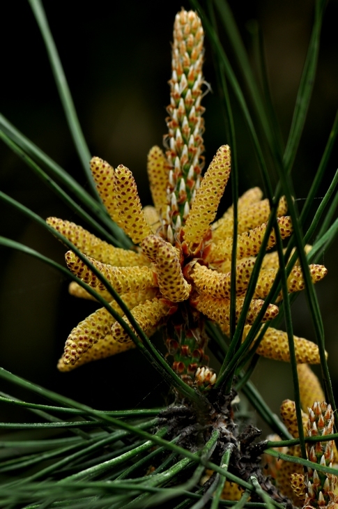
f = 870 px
longest side of the yellow catkin-like cone at 208,197: 2.2 centimetres
the yellow catkin-like cone at 208,197 depth (from camera): 17.9 centimetres
width across the yellow catkin-like cone at 208,197: 0.5 centimetres
